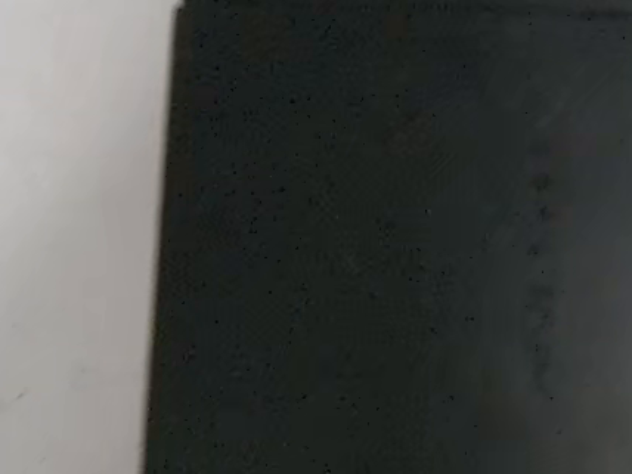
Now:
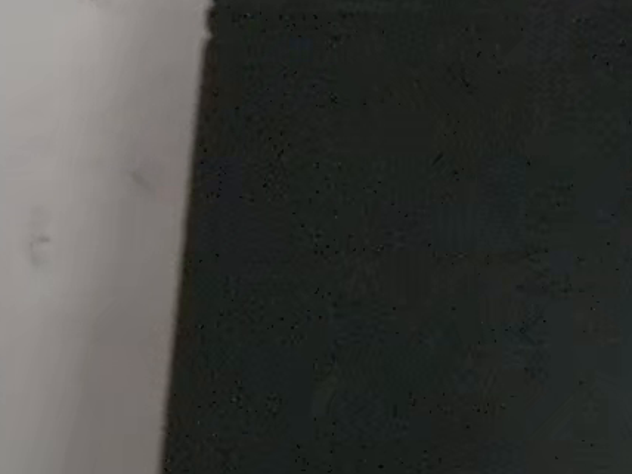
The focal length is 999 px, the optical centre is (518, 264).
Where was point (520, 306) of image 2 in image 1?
moved
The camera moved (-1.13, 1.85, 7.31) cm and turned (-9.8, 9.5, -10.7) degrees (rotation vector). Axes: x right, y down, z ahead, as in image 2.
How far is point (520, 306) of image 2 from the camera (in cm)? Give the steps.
Match in image 1: it moved, so can't triangulate
Depth ≈ 8.5 cm
